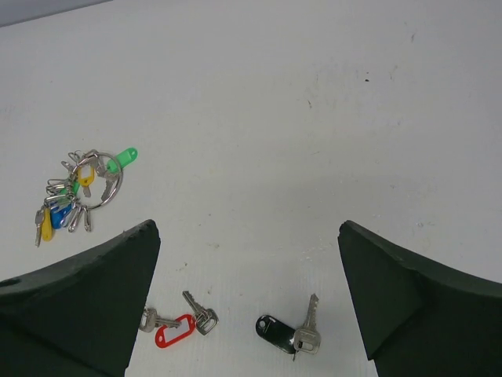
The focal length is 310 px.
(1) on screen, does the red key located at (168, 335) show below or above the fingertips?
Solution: The red key located at (168, 335) appears below the fingertips in the image.
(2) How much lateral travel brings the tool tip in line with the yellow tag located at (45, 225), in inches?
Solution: About 11.2 inches to the left, I think.
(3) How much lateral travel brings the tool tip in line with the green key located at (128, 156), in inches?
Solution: About 6.8 inches to the left, I think.
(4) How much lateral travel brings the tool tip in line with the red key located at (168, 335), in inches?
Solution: About 3.5 inches to the left, I think.
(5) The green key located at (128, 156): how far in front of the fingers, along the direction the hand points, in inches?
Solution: 8.9 inches more.
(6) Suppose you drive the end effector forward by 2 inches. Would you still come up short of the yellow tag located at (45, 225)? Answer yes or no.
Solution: Yes.
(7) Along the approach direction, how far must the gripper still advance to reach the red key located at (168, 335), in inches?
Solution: It's 0.2 inches.
